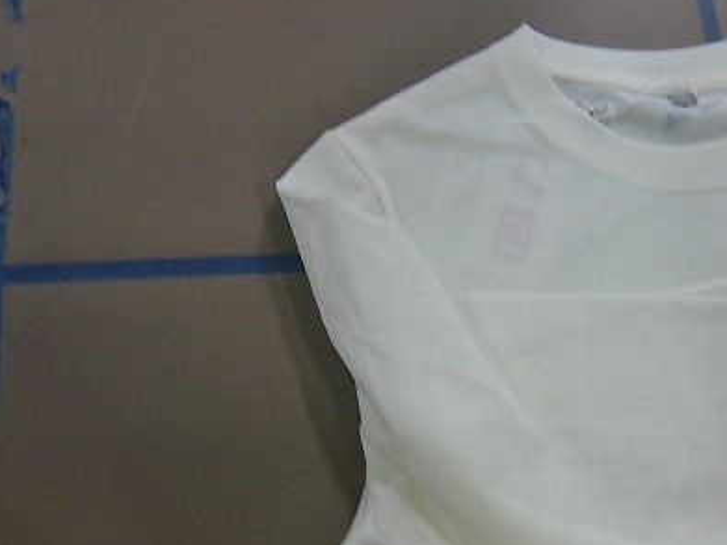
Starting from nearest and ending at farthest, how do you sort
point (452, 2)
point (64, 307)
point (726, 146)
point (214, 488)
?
point (214, 488), point (64, 307), point (726, 146), point (452, 2)

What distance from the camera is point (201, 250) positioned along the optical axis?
0.453m

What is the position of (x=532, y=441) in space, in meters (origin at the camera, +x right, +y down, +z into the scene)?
(0.081, 0.081, 0.407)

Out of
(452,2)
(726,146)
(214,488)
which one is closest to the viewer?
(214,488)

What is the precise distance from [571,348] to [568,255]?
51 mm

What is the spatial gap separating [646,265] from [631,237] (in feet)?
0.056

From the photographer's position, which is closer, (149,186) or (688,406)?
(688,406)

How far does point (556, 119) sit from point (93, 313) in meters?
0.264

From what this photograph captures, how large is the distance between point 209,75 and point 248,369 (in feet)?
0.557

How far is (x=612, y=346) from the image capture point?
0.433 m

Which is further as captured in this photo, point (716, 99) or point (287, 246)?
point (716, 99)

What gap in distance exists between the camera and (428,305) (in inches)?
16.85

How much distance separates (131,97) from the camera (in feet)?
1.590

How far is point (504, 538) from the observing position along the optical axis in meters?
0.390

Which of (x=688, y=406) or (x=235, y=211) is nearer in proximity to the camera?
(x=688, y=406)

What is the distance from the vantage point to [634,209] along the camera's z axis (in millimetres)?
461

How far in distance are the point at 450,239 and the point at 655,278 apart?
0.361 ft

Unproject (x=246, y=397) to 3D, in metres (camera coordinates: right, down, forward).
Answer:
(-0.057, 0.061, 0.426)

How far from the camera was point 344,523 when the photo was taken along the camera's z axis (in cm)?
40.4

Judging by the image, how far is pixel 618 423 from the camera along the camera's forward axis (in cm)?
41.6

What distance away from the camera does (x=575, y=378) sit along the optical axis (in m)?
0.426

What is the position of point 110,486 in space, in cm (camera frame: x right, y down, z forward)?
(-11.9, 10.1, 41.0)

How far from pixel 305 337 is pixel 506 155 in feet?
0.477
